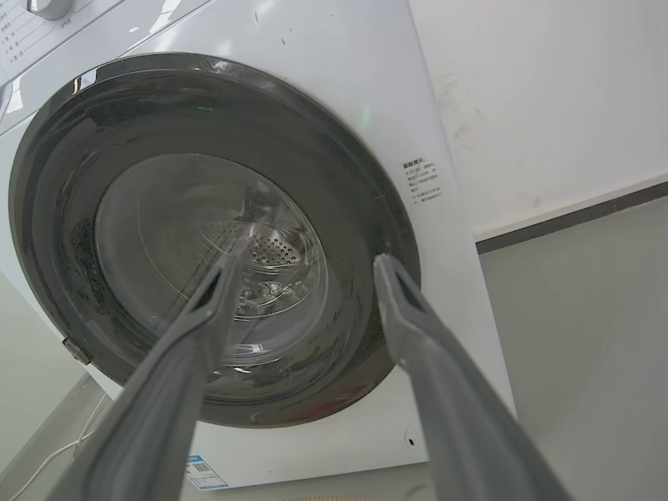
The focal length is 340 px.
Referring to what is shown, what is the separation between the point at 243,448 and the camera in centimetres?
59.9

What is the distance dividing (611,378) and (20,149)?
90.9 cm

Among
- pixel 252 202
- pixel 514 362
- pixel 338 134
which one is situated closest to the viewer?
pixel 338 134

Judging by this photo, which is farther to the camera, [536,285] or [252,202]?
[536,285]

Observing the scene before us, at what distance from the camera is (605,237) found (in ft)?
2.89

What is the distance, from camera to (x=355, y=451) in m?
0.58

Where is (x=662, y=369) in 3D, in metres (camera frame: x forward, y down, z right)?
(0.578, 0.193, 0.530)

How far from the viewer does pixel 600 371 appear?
61.7 cm

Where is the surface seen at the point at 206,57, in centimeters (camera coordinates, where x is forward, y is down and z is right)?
(29.0, -17.1, -11.3)

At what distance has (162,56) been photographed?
0.29m

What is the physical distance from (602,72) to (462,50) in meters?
0.31

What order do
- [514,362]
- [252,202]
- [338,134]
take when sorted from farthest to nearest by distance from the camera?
[514,362] > [252,202] > [338,134]

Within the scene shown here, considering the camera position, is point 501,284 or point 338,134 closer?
point 338,134

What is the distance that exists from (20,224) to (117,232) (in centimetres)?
10.5

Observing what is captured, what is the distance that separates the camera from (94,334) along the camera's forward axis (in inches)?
17.56

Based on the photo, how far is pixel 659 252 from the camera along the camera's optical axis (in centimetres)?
77.5

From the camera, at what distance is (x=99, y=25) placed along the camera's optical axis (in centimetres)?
30.5

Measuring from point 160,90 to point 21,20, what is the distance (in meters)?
0.18

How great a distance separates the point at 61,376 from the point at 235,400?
42.34 inches

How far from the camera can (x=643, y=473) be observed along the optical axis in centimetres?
47.9

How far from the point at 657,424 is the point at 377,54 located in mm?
648

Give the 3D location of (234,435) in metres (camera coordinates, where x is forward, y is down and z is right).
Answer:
(0.581, 0.321, -0.174)

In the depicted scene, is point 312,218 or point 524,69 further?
point 524,69
